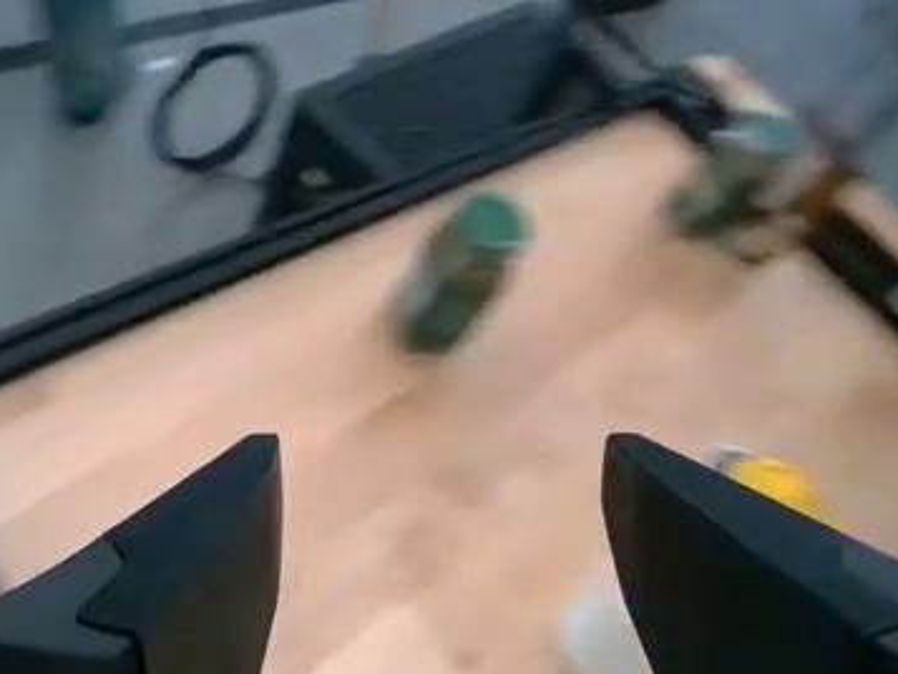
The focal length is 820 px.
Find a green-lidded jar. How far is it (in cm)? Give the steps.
Location: (484, 235)
Endpoints: (422, 252), (494, 294)
Apparent span = √((494 - 422)² + (294 - 252)²) = 83 px
Actual span ≈ 4.8 cm
Distance = focal length × actual span / apparent span = 820 × 4.8 / 83 = 47.4 cm
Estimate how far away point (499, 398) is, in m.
0.517
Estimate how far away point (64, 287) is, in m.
1.404
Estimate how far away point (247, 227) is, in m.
1.612
